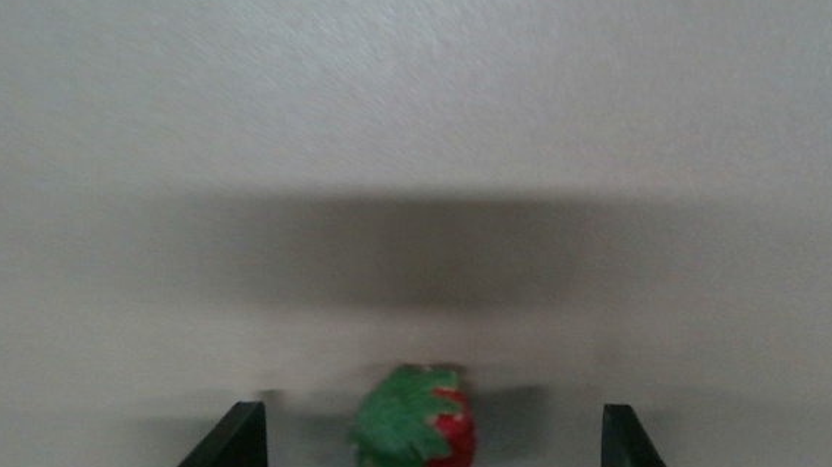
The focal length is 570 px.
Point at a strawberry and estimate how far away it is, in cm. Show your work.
Pixel: (413, 433)
Endpoints: (351, 433), (474, 433)
Apparent size = 474 − 351 = 123 px
Real size ≈ 3.0 cm
Depth = focal length × real size ÷ apparent size = 570 × 3.0 ÷ 123 = 13.9 cm
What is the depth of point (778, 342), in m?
0.159
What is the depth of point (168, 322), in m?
0.145
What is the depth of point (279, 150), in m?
0.141
